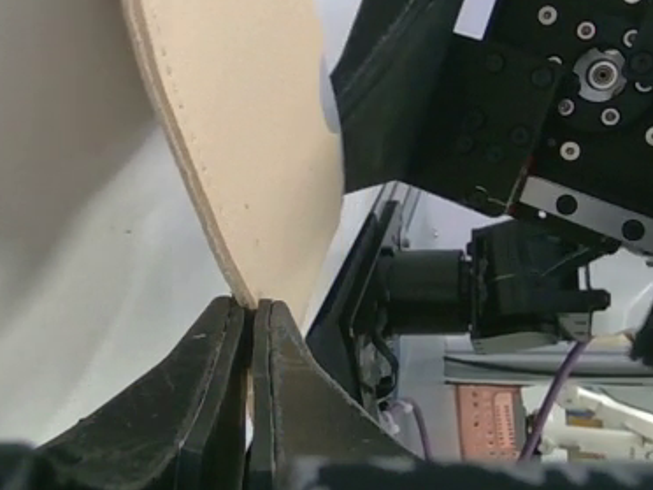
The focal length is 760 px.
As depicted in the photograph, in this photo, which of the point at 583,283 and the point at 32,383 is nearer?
the point at 32,383

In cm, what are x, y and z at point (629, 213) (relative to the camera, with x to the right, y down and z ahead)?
(8.8, -0.9, 22.9)

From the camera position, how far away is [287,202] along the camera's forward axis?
156mm

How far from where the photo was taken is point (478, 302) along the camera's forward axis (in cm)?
52.2

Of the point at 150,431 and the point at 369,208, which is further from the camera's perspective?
the point at 369,208

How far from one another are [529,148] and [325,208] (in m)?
0.083

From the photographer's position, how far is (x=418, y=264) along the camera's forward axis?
0.546 metres

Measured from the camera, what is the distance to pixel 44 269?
0.654 feet

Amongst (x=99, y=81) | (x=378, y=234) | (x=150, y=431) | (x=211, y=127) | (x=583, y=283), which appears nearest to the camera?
(x=150, y=431)

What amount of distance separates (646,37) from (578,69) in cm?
2.5

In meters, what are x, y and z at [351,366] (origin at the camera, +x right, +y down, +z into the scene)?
(0.015, 0.076, 0.482)

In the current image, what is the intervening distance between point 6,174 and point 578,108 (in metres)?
0.166

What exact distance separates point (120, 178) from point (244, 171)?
114mm

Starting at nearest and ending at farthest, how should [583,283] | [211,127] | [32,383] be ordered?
[211,127] < [32,383] < [583,283]

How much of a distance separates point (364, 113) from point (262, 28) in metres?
0.061

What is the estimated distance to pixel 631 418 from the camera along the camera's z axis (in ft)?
5.052

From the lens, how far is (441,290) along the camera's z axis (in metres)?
0.534

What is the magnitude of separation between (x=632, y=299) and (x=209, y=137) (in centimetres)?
41.0

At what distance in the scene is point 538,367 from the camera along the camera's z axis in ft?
2.970

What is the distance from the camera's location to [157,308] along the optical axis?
0.257 metres

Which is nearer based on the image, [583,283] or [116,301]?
[116,301]

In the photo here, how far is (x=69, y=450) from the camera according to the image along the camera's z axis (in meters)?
0.076

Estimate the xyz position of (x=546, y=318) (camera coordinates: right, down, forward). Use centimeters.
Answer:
(13.8, 4.6, 49.0)
